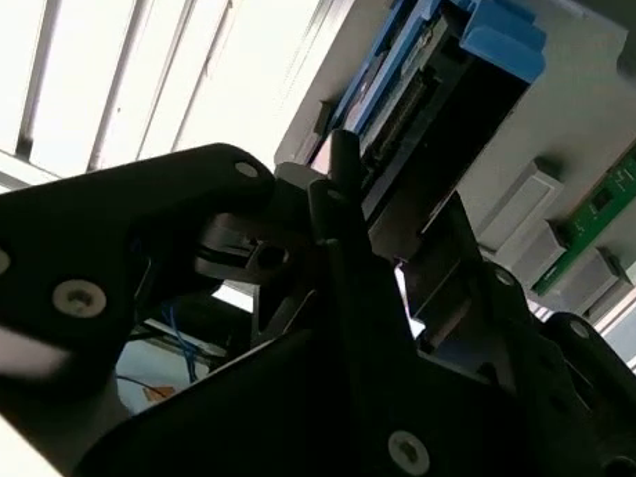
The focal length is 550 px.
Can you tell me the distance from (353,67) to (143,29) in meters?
0.11

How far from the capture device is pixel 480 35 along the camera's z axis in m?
0.10

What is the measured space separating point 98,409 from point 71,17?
0.26m

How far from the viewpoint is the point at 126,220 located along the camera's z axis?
85 mm

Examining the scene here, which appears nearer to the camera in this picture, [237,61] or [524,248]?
[237,61]

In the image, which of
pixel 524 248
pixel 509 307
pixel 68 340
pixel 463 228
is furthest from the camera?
pixel 524 248

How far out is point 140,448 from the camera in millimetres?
62

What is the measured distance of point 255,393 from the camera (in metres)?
0.07

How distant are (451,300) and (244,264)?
0.155ft

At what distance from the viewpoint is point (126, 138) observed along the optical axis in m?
0.31

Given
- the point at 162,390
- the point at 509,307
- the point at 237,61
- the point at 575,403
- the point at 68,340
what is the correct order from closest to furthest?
the point at 68,340 < the point at 575,403 < the point at 509,307 < the point at 237,61 < the point at 162,390

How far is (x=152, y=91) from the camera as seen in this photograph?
0.29 meters

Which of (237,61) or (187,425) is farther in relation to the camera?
(237,61)

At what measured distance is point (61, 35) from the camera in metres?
0.28

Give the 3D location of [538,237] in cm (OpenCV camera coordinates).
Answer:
(12.1, -0.1, 29.4)

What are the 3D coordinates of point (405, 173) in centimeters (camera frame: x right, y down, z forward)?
(2.0, -1.5, 12.5)

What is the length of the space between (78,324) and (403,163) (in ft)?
0.26

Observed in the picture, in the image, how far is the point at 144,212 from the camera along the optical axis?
8.8cm

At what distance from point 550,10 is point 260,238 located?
19.8 centimetres

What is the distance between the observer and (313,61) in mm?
270

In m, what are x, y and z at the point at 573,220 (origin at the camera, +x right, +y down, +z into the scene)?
(0.136, -0.010, 0.284)

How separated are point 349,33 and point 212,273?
0.18 m

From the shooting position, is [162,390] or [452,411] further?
[162,390]
